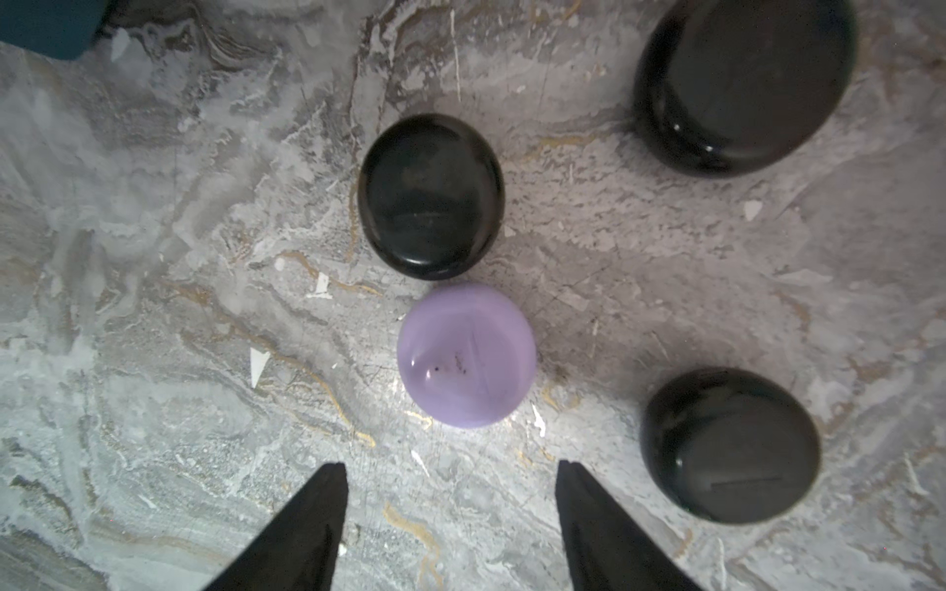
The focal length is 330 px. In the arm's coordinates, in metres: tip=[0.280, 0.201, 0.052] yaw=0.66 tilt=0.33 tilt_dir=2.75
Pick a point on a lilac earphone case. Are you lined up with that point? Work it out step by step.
Lilac earphone case: pixel (467, 355)
Going straight down, the gripper lands at: (467, 432)
Gap right in the picture ≈ 0.000 m
Gap up in the picture ≈ 0.028 m
Picture right, in the arm's axes = (cos(yaw), sin(yaw)) = (cos(0.66), sin(0.66)) = (0.790, 0.613)
Picture up, in the arm's axes = (-sin(yaw), cos(yaw)) = (-0.613, 0.790)
Move = gap right × picture right + gap up × picture up = 0.000 × (0.790, 0.613) + 0.028 × (-0.613, 0.790) = (-0.017, 0.022) m
New position = tip + move = (0.280, 0.201) + (-0.017, 0.022) = (0.263, 0.223) m
Length of the move = √((-0.017)² + 0.022²) = 0.028 m
Lined up (within 0.02 m)? 0.028 ≥ 0.02, so no
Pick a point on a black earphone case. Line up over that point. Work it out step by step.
Black earphone case: pixel (431, 196)
Going straight down, the gripper lands at: (467, 432)
Gap right in the picture ≈ -0.011 m
Gap up in the picture ≈ 0.076 m
Picture right, in the arm's axes = (cos(yaw), sin(yaw)) = (cos(0.66), sin(0.66)) = (0.790, 0.613)
Picture up, in the arm's axes = (-sin(yaw), cos(yaw)) = (-0.613, 0.790)
Move = gap right × picture right + gap up × picture up = -0.011 × (0.790, 0.613) + 0.076 × (-0.613, 0.790) = (-0.055, 0.053) m
New position = tip + move = (0.280, 0.201) + (-0.055, 0.053) = (0.225, 0.254) m
Length of the move = √((-0.055)² + 0.053²) = 0.076 m
Lined up before moving (within 0.02 m)? 0.076 ≥ 0.02, so no
